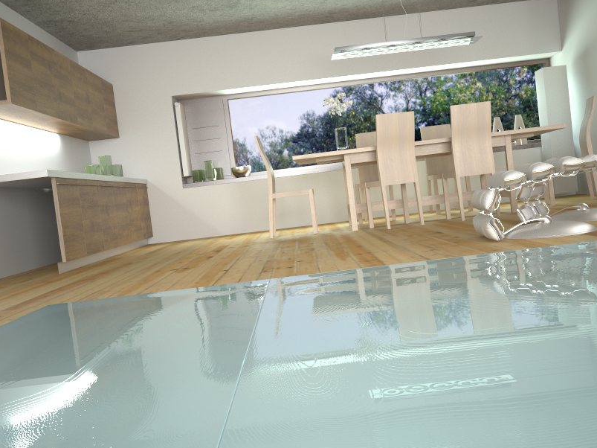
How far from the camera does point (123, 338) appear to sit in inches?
84.9

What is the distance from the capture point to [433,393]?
123 centimetres

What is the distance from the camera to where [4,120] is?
19.1 ft

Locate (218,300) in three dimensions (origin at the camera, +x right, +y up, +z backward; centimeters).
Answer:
(-33, -32, -275)

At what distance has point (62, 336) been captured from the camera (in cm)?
234

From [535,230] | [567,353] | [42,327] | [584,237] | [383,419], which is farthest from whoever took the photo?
[535,230]

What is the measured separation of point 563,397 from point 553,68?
7389mm

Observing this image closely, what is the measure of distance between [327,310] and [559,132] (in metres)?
6.44

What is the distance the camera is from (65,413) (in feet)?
4.56

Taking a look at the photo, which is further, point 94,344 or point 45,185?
point 45,185

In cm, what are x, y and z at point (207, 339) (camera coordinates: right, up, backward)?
(-27, -35, -197)

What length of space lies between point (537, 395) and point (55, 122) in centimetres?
597

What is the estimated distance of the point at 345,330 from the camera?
187 cm

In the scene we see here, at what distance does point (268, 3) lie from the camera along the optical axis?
23.0 ft

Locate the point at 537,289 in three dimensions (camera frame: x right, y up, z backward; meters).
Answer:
(0.79, -0.21, -2.16)

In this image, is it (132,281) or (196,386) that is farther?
(132,281)

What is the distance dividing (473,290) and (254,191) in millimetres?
6088

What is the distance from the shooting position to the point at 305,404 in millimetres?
1260

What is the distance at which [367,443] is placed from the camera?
1.03m

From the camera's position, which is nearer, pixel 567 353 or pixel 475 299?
pixel 567 353

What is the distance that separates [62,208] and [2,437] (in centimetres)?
415

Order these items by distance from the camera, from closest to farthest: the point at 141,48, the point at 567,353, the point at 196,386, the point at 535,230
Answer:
the point at 567,353 < the point at 196,386 < the point at 535,230 < the point at 141,48

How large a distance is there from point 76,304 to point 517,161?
6.43m
